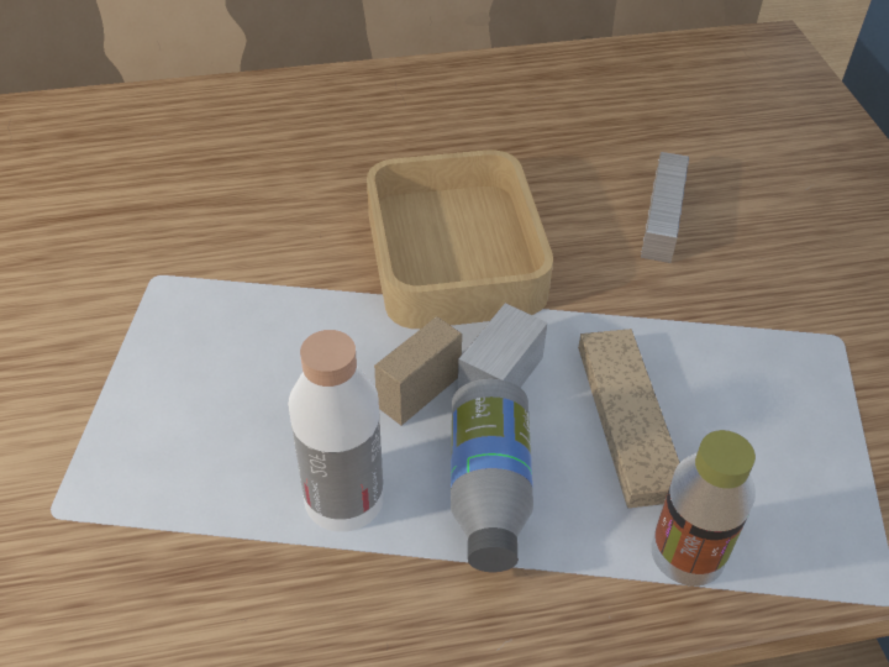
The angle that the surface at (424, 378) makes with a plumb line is 0 deg.
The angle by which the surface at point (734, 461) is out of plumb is 90 deg.
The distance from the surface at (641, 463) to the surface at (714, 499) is 4 inches.
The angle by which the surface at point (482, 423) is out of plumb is 75 deg.
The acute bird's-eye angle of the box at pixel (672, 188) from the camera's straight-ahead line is 14 deg.
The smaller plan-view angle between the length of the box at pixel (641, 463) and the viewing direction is 9 deg.
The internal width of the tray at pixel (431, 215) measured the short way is 5 inches.
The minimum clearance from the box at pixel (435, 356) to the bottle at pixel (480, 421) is 1 inch.
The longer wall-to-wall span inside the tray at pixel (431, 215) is 6 inches.
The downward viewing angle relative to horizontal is 48 deg.
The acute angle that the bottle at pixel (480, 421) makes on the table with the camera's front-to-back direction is 0 deg.
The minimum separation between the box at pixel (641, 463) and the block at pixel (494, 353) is 1 inch.
